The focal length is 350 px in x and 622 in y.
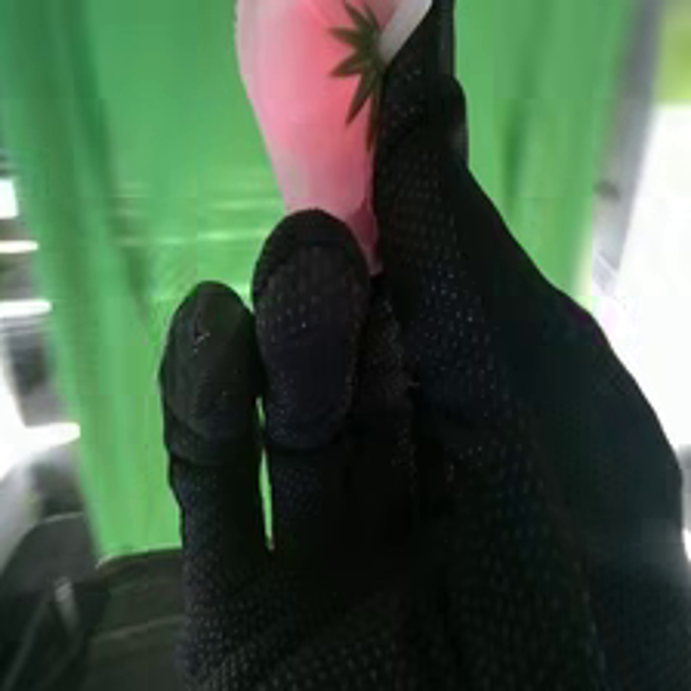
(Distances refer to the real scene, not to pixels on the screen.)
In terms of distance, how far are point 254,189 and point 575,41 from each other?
1.09 meters

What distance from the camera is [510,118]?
46.47 inches

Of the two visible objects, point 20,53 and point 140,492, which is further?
point 140,492

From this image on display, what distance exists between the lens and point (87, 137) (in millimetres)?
1020

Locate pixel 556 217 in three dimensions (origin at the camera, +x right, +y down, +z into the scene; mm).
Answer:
(764, -260, 1272)

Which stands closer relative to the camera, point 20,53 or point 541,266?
point 20,53

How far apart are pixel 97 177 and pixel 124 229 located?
0.356ft

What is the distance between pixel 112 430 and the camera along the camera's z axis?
1.21 metres

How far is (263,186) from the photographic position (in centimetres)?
112.4

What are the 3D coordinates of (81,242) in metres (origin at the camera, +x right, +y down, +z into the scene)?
(-0.824, -0.176, 1.066)

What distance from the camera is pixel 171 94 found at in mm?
1020

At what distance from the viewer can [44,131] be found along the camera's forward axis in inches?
38.89

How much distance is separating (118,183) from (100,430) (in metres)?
0.49

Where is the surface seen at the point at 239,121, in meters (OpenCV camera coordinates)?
(-0.337, -0.382, 1.065)

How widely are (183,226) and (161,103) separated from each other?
0.21 metres

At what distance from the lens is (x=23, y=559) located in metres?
2.80

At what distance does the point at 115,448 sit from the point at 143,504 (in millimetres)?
162

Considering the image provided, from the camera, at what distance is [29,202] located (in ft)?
3.30

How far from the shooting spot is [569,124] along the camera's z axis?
47.40 inches

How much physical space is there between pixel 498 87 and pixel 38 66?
1364 millimetres
